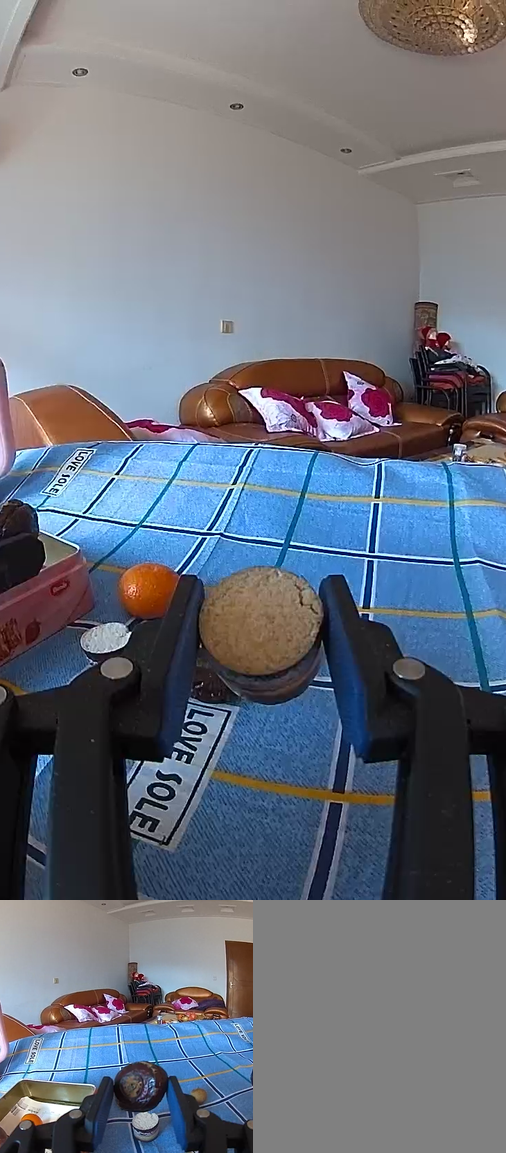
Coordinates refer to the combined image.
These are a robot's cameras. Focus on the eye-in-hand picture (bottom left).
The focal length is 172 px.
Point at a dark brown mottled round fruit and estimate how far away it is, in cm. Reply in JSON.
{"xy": [140, 1089], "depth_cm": 11.0}
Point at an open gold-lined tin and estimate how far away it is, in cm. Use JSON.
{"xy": [52, 1090], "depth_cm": 24.5}
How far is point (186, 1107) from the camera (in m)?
0.083
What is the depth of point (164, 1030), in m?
0.480
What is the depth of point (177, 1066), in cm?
36.5
